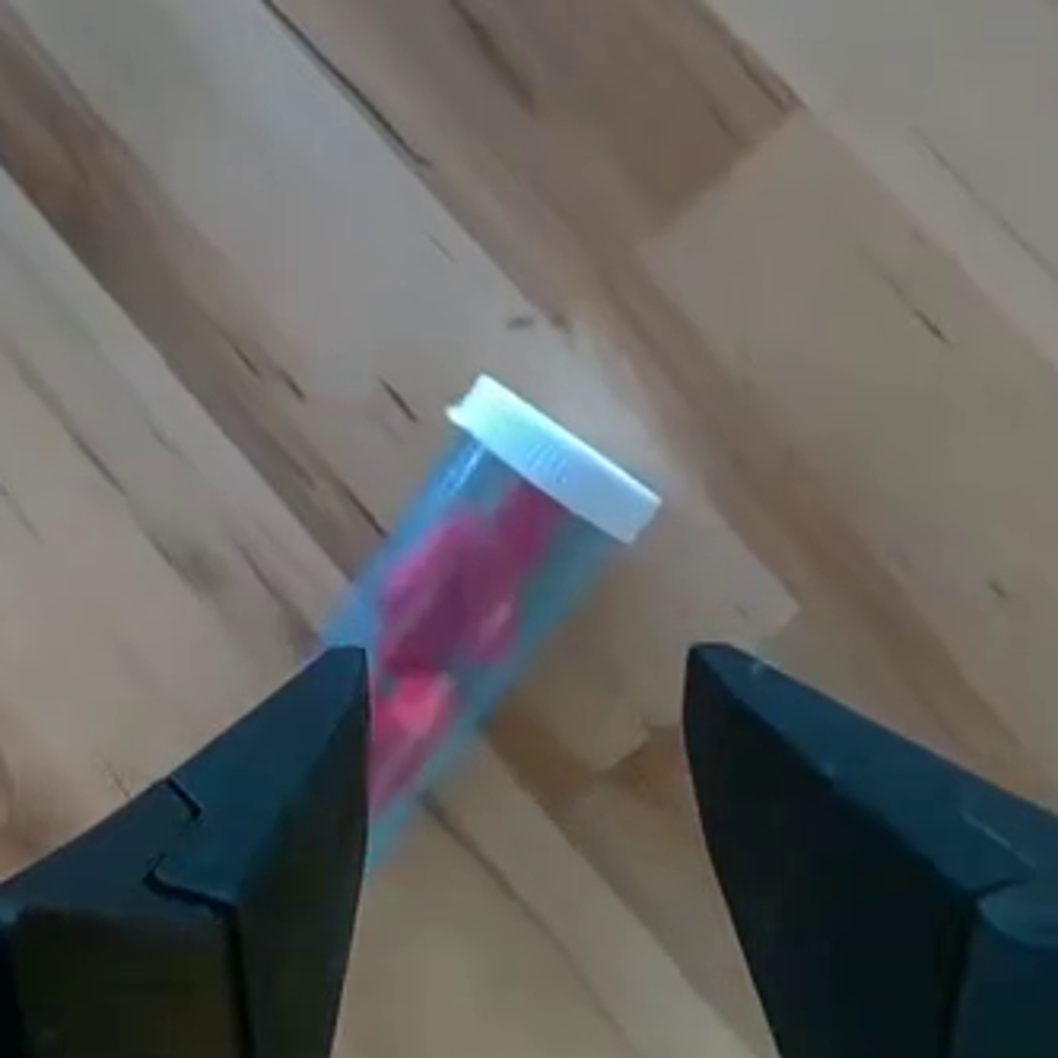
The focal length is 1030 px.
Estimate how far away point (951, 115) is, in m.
0.13
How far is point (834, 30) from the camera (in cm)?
13.4
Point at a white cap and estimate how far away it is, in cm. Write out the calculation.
Pixel: (513, 430)
Edge pixels: (465, 399), (645, 524)
Size in pixels = sqrt((645 - 465)^2 + (524 - 399)^2) = 219 px
True size: about 2.9 cm
Distance = focal length * true size / size in pixels = 1030 * 2.9 / 219 = 13.6 cm
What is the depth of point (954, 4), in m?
0.13
